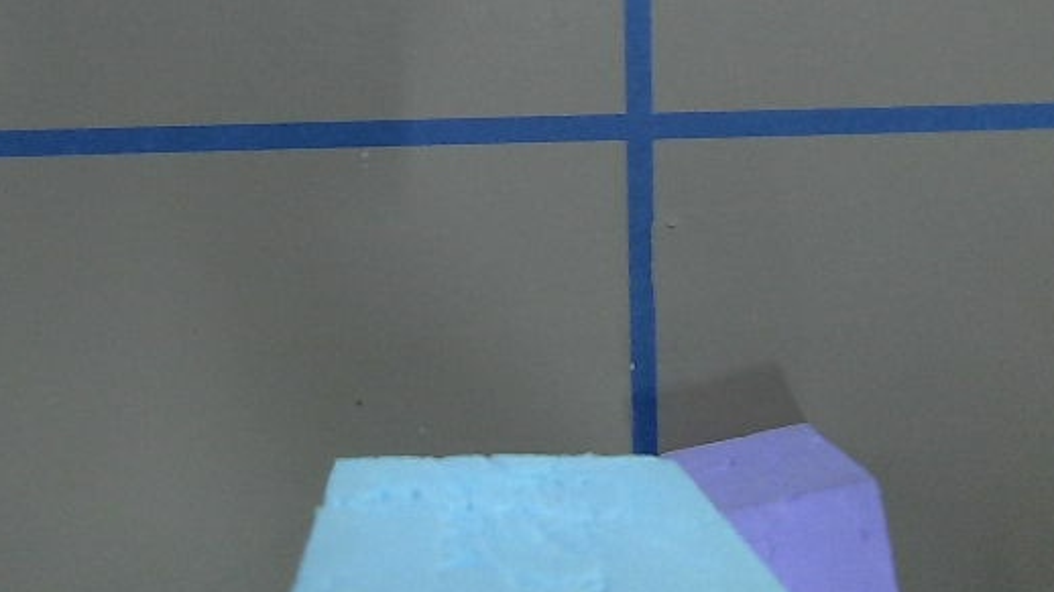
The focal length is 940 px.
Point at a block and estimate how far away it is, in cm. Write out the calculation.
Position in the image: (471, 558)
Opposite edges: (304, 560), (759, 560)
Apparent span = 759 - 304 = 455 px
Real span ≈ 5.4 cm
Distance = focal length · real span / apparent span = 940 · 5.4 / 455 = 11.2 cm
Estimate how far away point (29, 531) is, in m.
0.362
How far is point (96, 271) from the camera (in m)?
0.355
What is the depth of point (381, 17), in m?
0.348
